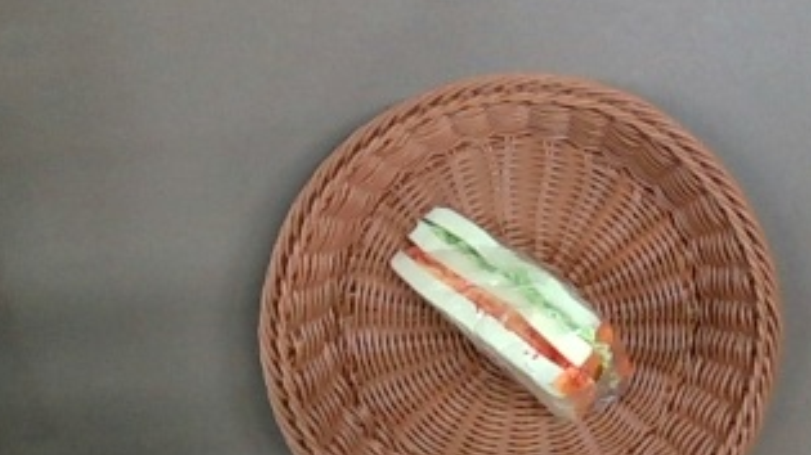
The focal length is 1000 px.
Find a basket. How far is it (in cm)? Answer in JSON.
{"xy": [402, 440], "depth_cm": 60.7}
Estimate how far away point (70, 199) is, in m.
0.598
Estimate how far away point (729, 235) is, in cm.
57.0
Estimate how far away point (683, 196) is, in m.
0.580
